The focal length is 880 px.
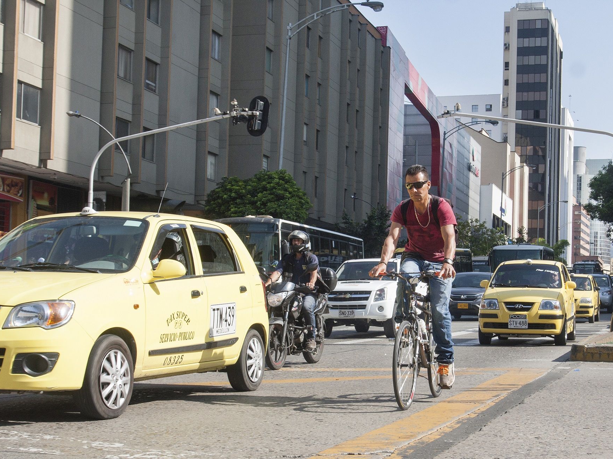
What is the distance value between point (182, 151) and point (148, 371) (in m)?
32.6

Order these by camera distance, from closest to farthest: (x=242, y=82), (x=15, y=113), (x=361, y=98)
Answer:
(x=15, y=113) → (x=242, y=82) → (x=361, y=98)

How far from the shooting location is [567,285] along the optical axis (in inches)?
659

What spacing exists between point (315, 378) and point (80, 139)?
23.8 m

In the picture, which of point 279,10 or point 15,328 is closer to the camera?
point 15,328

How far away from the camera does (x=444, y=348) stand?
24.4ft

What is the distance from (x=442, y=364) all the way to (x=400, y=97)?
66537 mm

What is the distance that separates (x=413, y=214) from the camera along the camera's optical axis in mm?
7457

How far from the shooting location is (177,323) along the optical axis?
705cm

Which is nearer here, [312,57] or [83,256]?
[83,256]

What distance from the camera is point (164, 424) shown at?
6.08 m

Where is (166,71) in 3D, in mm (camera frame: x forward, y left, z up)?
(36630, 5831, 6615)

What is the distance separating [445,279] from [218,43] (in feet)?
118

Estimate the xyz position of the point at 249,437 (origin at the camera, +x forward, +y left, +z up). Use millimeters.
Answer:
(5588, 364, -1328)

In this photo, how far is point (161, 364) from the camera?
6.89m

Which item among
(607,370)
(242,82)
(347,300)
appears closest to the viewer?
(607,370)

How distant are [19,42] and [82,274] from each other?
2367 centimetres

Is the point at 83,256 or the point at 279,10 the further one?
the point at 279,10

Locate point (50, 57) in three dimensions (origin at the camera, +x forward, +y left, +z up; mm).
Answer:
(29336, 8570, 5747)

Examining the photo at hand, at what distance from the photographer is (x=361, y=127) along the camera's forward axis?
6180cm

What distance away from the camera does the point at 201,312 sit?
7394mm

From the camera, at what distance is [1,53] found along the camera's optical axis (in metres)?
27.4

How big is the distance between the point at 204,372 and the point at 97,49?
2578 centimetres
